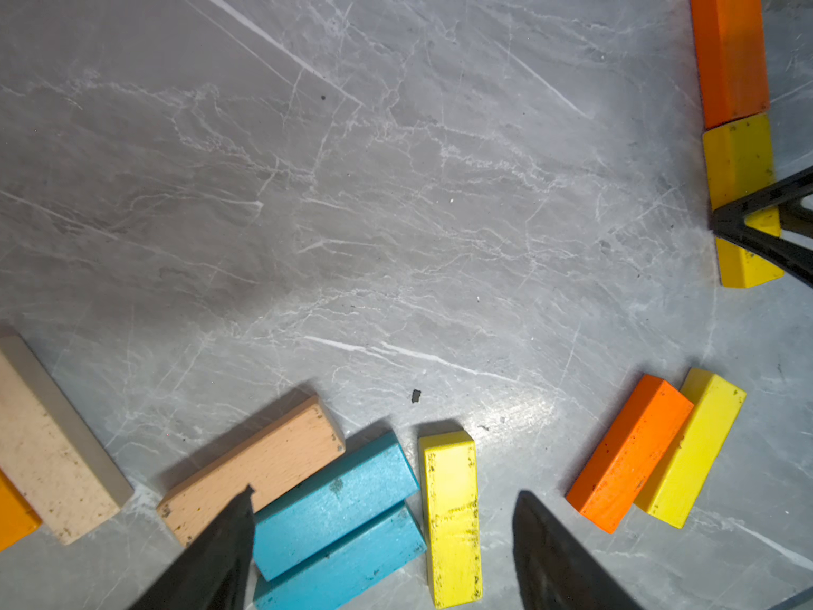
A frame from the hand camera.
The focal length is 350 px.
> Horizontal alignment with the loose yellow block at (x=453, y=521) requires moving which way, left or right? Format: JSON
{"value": "right"}
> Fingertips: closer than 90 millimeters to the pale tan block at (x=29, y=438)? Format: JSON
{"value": false}
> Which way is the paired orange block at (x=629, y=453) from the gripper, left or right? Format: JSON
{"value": "right"}
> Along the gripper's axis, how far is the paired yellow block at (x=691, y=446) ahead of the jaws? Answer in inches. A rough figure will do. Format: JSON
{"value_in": 4}
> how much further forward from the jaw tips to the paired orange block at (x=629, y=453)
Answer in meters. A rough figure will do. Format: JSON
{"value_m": 0.09}
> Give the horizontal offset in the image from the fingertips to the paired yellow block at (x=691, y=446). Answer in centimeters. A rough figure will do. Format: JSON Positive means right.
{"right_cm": 19}
